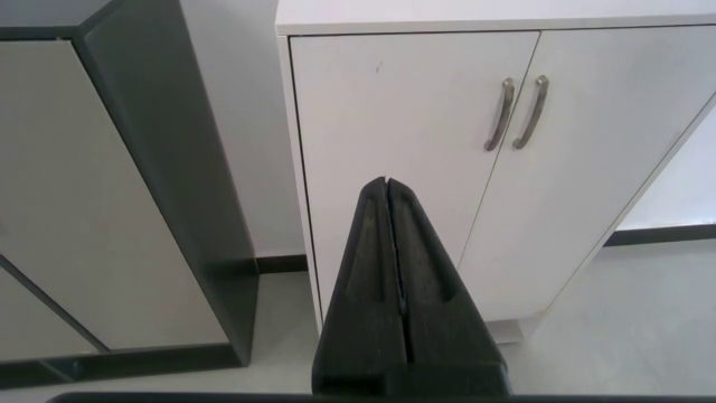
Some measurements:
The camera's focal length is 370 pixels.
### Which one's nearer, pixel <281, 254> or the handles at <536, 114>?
handles at <536, 114>

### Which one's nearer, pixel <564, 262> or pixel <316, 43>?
pixel <316, 43>

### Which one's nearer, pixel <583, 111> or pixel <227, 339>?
pixel <583, 111>

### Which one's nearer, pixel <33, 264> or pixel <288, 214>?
pixel <33, 264>

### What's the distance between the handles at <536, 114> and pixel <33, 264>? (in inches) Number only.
29.0

